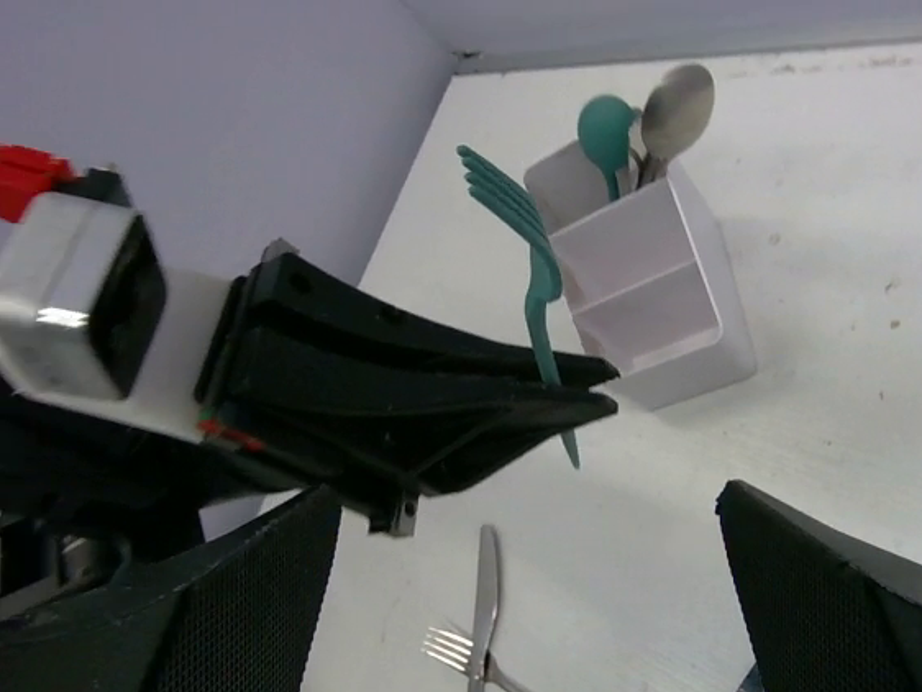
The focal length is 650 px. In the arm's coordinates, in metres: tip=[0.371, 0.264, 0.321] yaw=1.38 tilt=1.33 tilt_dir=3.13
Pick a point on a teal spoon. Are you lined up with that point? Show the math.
Teal spoon: pixel (606, 118)
Where the gripper would land if lowered straight down: (833, 596)
Error right in the picture ≈ -0.048 m
Error up in the picture ≈ 0.264 m
Picture right, in the arm's axes = (cos(yaw), sin(yaw)) = (cos(1.38), sin(1.38)) = (0.190, 0.982)
Picture up, in the arm's axes = (-sin(yaw), cos(yaw)) = (-0.982, 0.190)
Move = error right · picture right + error up · picture up = -0.048 · (0.190, 0.982) + 0.264 · (-0.982, 0.190) = (-0.268, 0.003) m
New position = tip + move = (0.371, 0.264) + (-0.268, 0.003) = (0.103, 0.267) m
Distance to move = √((-0.268)² + 0.003²) = 0.268 m
Lined up (within 0.02 m)? 0.268 ≥ 0.02, so no
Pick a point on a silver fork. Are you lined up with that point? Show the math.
Silver fork: pixel (448, 646)
Where the gripper would land if lowered straight down: (833, 596)
Error right in the picture ≈ -0.303 m
Error up in the picture ≈ -0.021 m
Picture right, in the arm's axes = (cos(yaw), sin(yaw)) = (cos(1.38), sin(1.38)) = (0.190, 0.982)
Picture up, in the arm's axes = (-sin(yaw), cos(yaw)) = (-0.982, 0.190)
Move = error right · picture right + error up · picture up = -0.303 · (0.190, 0.982) + (-0.021) · (-0.982, 0.190) = (-0.037, -0.302) m
New position = tip + move = (0.371, 0.264) + (-0.037, -0.302) = (0.334, -0.038) m
Distance to move = √((-0.037)² + (-0.302)²) = 0.304 m
Lined up (within 0.02 m)? 0.304 ≥ 0.02, so no
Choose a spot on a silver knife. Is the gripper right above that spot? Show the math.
Silver knife: pixel (488, 582)
Where the gripper would land if lowered straight down: (833, 596)
Error right in the picture ≈ -0.259 m
Error up in the picture ≈ 0.026 m
Picture right, in the arm's axes = (cos(yaw), sin(yaw)) = (cos(1.38), sin(1.38)) = (0.190, 0.982)
Picture up, in the arm's axes = (-sin(yaw), cos(yaw)) = (-0.982, 0.190)
Move = error right · picture right + error up · picture up = -0.259 · (0.190, 0.982) + 0.026 · (-0.982, 0.190) = (-0.075, -0.249) m
New position = tip + move = (0.371, 0.264) + (-0.075, -0.249) = (0.296, 0.015) m
Distance to move = √((-0.075)² + (-0.249)²) = 0.260 m
Lined up (within 0.02 m)? 0.260 ≥ 0.02, so no
